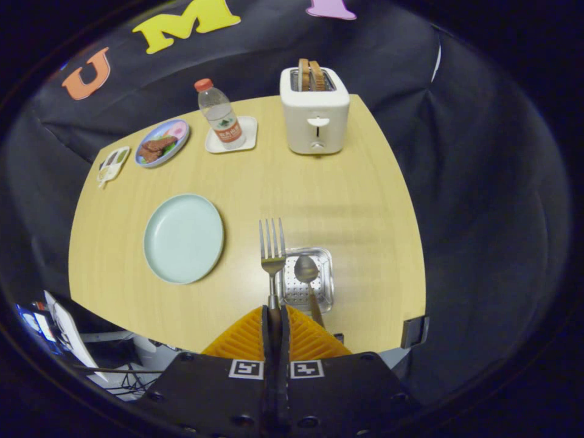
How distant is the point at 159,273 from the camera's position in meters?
0.330

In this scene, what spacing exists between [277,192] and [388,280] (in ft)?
1.002

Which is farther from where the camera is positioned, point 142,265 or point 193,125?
point 193,125

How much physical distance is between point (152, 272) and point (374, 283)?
0.448 m

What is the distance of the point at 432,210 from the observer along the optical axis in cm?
63.7

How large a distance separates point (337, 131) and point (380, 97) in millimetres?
512

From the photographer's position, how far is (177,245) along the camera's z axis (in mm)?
366

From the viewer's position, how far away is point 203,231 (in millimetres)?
375

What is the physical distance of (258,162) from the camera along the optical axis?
1.433 feet

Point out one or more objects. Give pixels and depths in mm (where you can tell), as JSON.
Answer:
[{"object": "clear plastic water bottle", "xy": [219, 117]}, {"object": "slim silver metal fork", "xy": [270, 257]}, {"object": "round pale green plate", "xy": [184, 238], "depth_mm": 372}, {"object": "white toaster", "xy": [314, 115], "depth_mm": 299}, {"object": "square perforated metal cutlery holder", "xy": [323, 286]}, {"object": "light wooden table", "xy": [347, 201], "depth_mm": 393}]

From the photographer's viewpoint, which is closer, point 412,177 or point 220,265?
point 220,265

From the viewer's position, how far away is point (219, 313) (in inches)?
12.46

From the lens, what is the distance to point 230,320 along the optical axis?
311 millimetres

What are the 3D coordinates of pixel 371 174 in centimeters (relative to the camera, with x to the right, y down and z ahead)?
(18.3, -11.7, 41.4)

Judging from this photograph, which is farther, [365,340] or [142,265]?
[142,265]

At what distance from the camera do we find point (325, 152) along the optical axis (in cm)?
41.7

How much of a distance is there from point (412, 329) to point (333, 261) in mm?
242

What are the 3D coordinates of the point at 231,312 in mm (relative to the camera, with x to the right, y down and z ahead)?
(-112, 204, 317)
